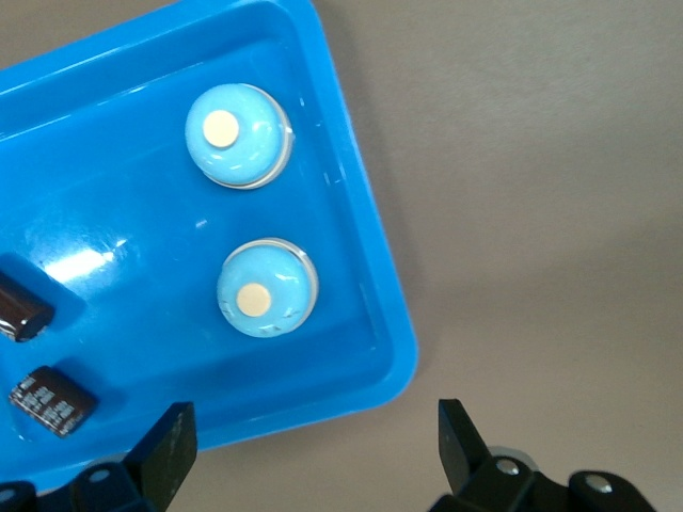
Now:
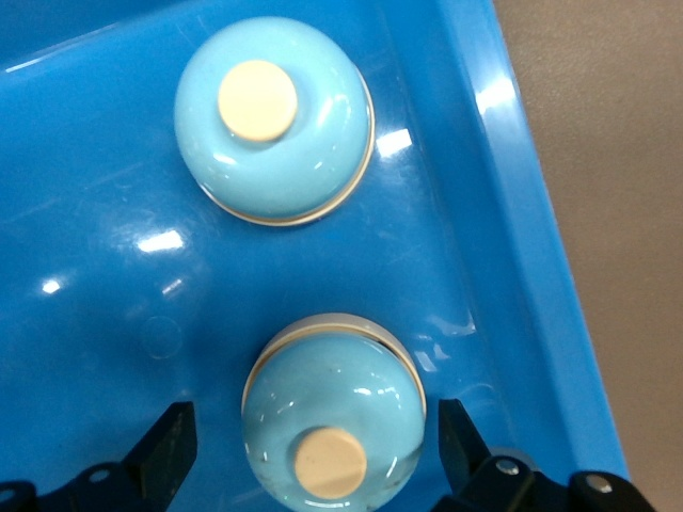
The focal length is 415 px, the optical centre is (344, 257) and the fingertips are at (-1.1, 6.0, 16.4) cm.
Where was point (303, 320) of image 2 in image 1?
[255, 239]
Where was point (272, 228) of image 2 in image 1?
[238, 190]
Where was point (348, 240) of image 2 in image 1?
[278, 198]
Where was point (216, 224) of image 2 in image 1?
[210, 188]
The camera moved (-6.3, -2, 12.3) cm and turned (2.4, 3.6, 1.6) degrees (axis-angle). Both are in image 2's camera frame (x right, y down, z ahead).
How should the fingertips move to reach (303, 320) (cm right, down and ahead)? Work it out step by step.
Same point in image 1: (255, 239)
Lens distortion: small
With the camera's turn undone = (255, 239) rotated by (-2.4, -3.6, -1.6) degrees = (227, 259)
Shift in x = 227 - 303 = -76 px
Pixels from centre = 227 - 344 = -117 px
Depth = (focal length × move right - pixels from centre × move ahead) / shift = (415 × (-6.3) - (-117) × 12.3) / (-76) = (-2614.5 - (-1439.1)) / (-76) = -1175.4 / (-76) = 15.5 cm
Right of the camera = (x - centre x) × depth / focal length = (303 - 344) × 15.5 / 415 = -1.5 cm
Down from the camera = (y - centre y) × depth / focal length = (320 - 257) × 15.5 / 415 = 2.4 cm
From the fingertips = (right, down, depth) - fingertips = (-1.5, 2.4, 15.5) - (-1.1, 6.0, 16.4) = (-0.4, -3.6, -0.9) cm
Between the fingers? no
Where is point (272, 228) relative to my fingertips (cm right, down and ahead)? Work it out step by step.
Same point in image 1: (238, 190)
Lens distortion: small
With the camera's turn undone = (238, 190) rotated by (-2.4, -3.6, -1.6) degrees = (209, 210)
Shift in x = 209 - 272 = -63 px
Pixels from centre = 209 - 344 = -135 px
Depth = (focal length × move right - pixels from centre × move ahead) / shift = (415 × (-6.3) - (-135) × 12.3) / (-63) = (-2614.5 - (-1660.5)) / (-63) = -954 / (-63) = 15.1 cm
Right of the camera = (x - centre x) × depth / focal length = (272 - 344) × 15.1 / 415 = -2.6 cm
Down from the camera = (y - centre y) × depth / focal length = (228 - 257) × 15.1 / 415 = -1.1 cm
From the fingertips = (right, down, depth) - fingertips = (-2.6, -1.1, 15.1) - (-1.1, 6.0, 16.4) = (-1.5, -7.1, -1.3) cm
Between the fingers? no
